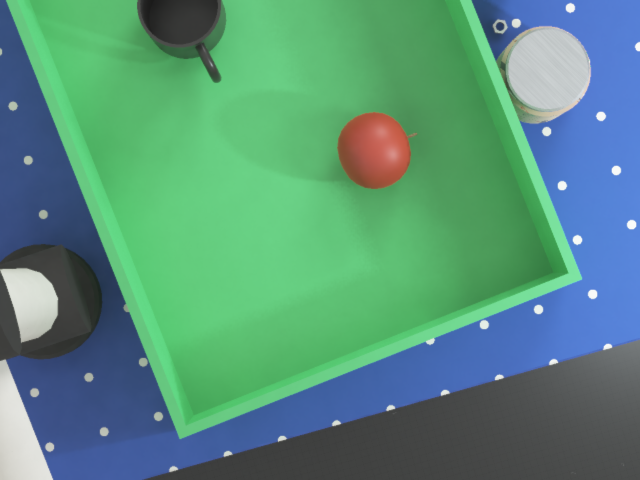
the jar at (544,73) depth from viewpoint - 179 cm.
the spot at pixel (381,109) depth from viewpoint - 191 cm.
measured depth of the mug at (185,28) - 191 cm.
farther from lens, the spot at pixel (292,445) or the spot at pixel (351,317) - The spot at pixel (292,445).
point-to-point distance the jar at (544,73)–the mug at (185,28) - 36 cm.
